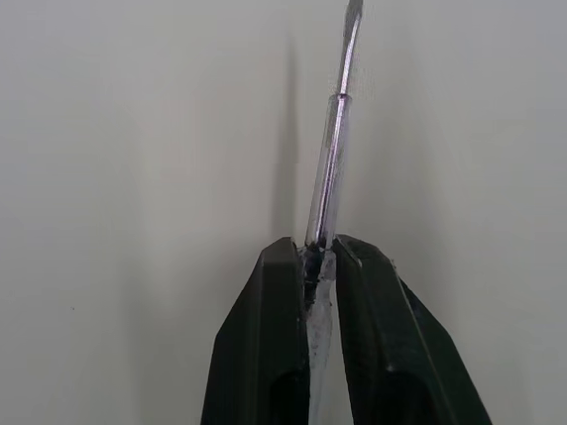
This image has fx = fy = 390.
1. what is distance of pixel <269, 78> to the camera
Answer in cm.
11.5 cm
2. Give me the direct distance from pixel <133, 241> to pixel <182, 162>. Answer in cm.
2.6 cm
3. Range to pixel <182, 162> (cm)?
11.1 cm
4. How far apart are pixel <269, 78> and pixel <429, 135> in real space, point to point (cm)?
5.2 cm
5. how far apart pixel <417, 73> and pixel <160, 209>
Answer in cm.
8.6 cm
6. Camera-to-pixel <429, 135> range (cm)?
11.9 cm
